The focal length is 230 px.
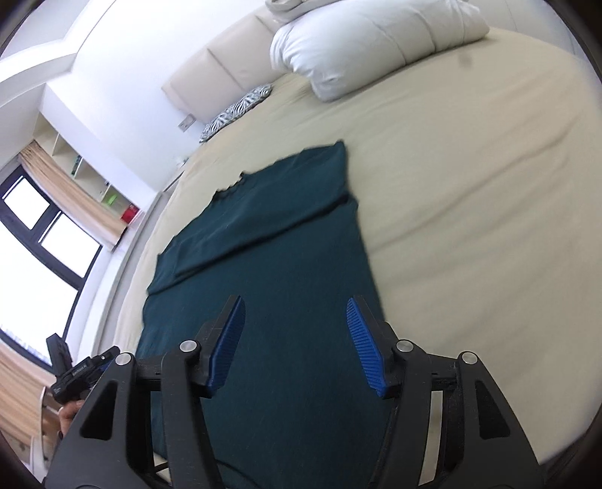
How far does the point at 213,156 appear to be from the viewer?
1007mm

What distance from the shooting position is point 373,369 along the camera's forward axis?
0.226 feet

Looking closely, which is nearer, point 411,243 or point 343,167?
point 411,243

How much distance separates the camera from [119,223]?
215.7 cm

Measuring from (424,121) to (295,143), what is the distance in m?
0.310

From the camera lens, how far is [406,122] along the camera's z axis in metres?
0.331

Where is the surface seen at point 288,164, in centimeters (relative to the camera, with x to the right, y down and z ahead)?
(-1.3, -16.0, 45.8)

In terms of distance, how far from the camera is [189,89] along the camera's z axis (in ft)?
4.981

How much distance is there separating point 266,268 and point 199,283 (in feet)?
0.531

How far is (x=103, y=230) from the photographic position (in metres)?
1.970

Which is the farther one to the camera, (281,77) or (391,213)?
(281,77)

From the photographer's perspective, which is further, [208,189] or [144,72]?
[144,72]

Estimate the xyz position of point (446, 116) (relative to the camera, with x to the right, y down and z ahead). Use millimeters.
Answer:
(250, -208, 281)

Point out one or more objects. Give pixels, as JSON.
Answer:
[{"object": "window", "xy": [41, 233]}]

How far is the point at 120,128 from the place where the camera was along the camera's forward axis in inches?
66.21

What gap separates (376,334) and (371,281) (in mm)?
152

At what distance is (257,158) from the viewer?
0.614 m

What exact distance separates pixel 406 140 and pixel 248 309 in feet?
1.118
